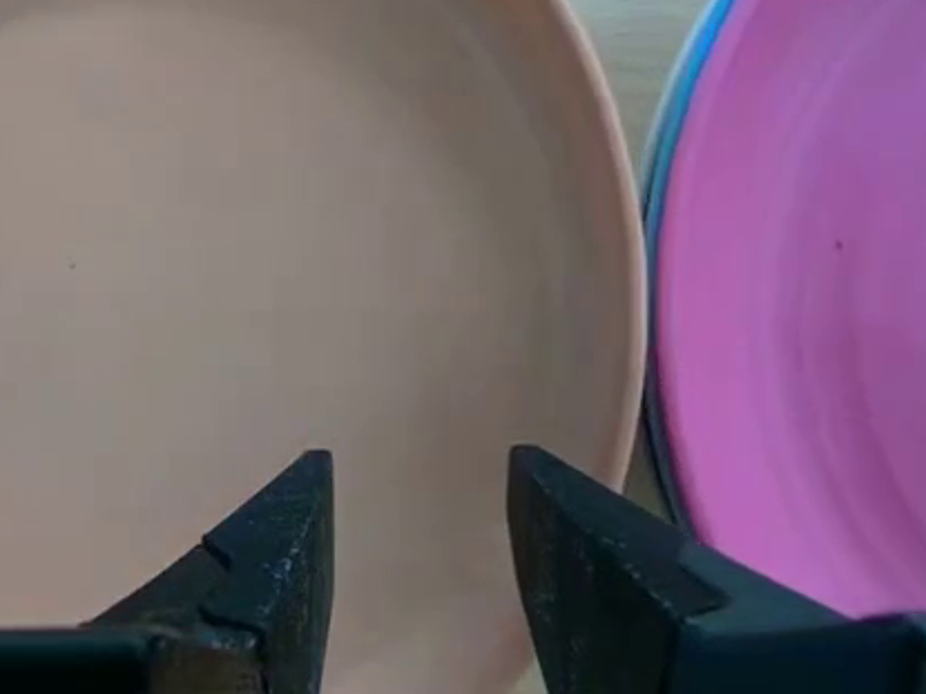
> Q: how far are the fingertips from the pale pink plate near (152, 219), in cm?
9
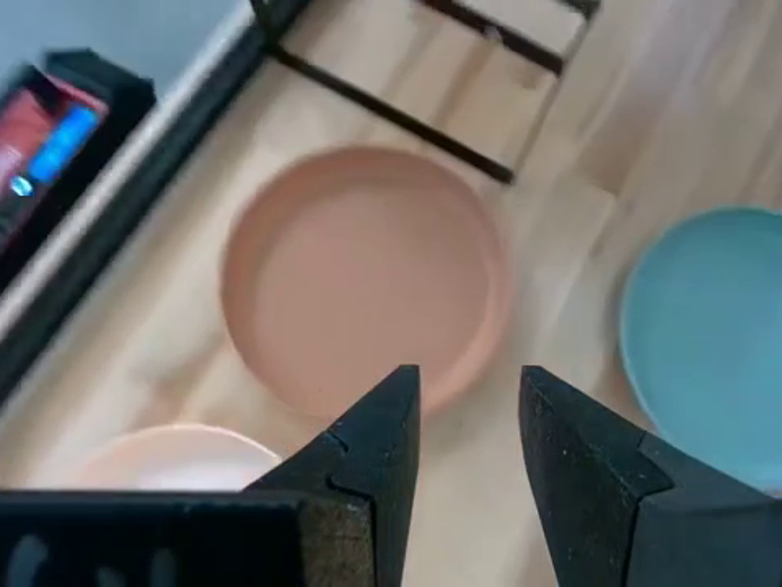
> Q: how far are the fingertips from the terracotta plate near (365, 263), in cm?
26
